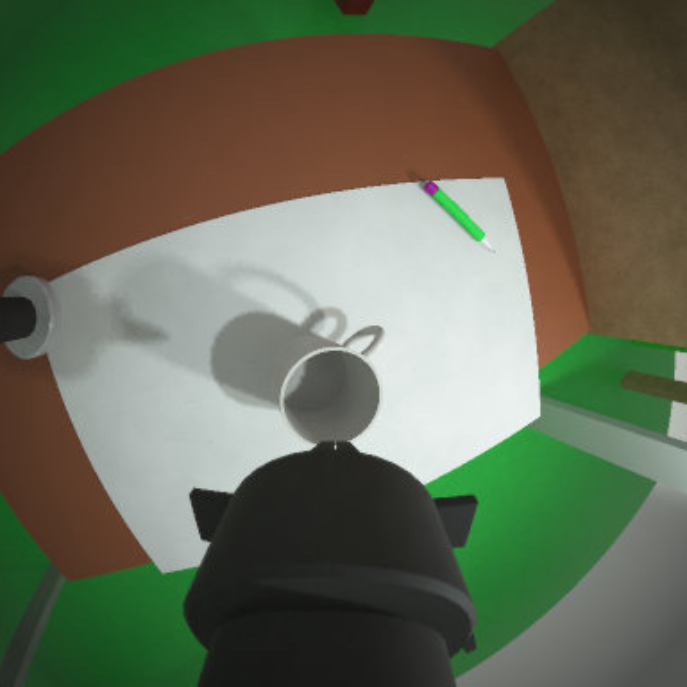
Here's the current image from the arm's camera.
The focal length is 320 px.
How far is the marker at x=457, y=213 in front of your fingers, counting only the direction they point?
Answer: Approximately 9.2 inches.
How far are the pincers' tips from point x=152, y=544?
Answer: Approximately 13.7 inches.
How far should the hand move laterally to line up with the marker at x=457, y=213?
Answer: 5.8 inches to the right.
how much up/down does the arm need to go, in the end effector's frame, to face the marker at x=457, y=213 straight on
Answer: 6.9 inches up.
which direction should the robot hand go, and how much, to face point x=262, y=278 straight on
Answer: 3.1 inches to the left / 3.6 inches up.
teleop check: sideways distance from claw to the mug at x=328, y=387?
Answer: 0.5 inches to the left.
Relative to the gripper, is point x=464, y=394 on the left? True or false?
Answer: False.
